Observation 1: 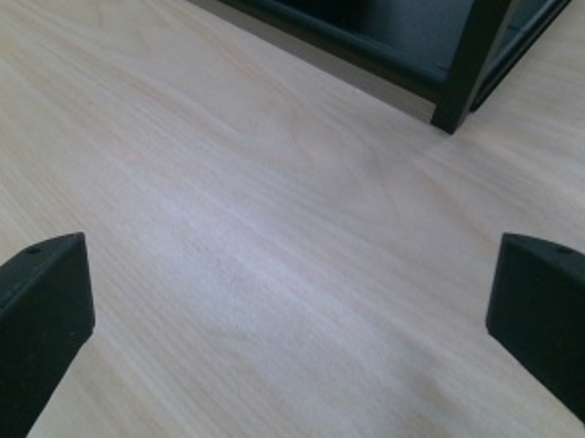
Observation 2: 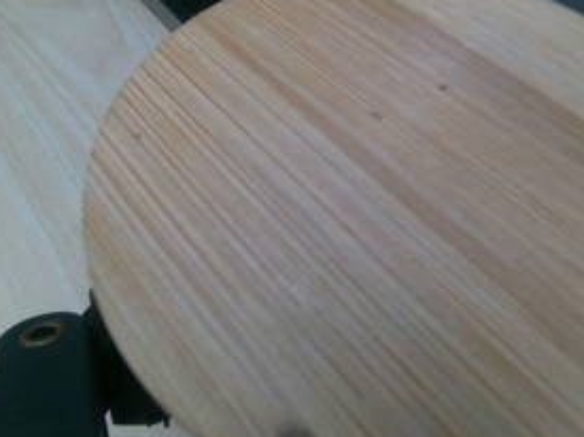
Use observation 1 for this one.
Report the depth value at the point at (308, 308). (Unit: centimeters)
approx. 13.8cm

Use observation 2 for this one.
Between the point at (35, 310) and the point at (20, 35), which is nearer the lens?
the point at (35, 310)

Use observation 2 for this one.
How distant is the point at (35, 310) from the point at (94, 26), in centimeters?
approx. 14.2cm

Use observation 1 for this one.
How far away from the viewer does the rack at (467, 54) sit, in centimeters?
approx. 15.1cm

